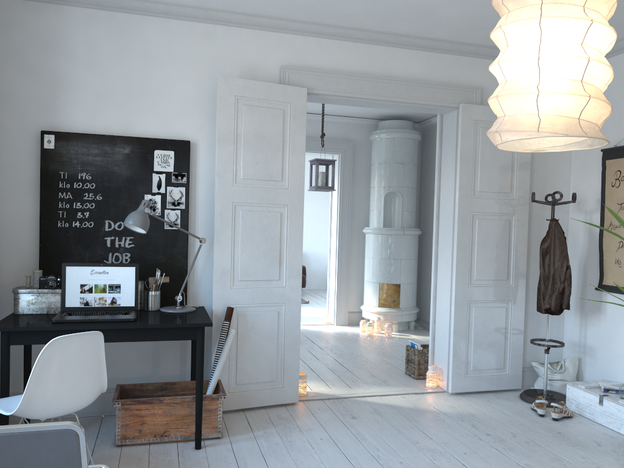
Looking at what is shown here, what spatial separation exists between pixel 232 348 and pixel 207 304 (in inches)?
14.4

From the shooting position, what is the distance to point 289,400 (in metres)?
4.00

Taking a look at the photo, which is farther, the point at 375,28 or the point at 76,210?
the point at 375,28

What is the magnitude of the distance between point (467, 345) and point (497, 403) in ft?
1.60

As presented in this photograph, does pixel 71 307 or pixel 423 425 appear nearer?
pixel 71 307

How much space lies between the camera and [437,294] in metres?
4.67

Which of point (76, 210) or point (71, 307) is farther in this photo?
point (76, 210)

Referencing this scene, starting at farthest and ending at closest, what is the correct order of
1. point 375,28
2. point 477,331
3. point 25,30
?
point 477,331, point 375,28, point 25,30

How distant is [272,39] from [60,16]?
1.42 metres

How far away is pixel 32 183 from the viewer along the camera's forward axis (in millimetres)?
3559

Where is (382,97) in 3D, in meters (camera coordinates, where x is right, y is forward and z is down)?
(0.55, 4.17, -1.13)

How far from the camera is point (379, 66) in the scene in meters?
4.19

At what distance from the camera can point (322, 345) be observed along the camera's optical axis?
6.08m

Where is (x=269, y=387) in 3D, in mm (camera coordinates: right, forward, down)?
(-313, 3934, 1044)

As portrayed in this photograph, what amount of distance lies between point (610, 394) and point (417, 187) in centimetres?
427

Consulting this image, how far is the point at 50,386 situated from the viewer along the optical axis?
7.98 ft

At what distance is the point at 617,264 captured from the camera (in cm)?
417

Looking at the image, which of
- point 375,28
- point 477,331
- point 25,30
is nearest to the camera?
point 25,30

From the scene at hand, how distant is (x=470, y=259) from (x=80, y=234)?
294 centimetres

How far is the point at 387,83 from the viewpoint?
4.16 meters

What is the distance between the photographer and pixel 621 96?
165 inches

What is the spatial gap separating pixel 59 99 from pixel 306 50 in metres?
1.76

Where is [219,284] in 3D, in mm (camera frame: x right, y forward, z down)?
(-644, 3746, 280)
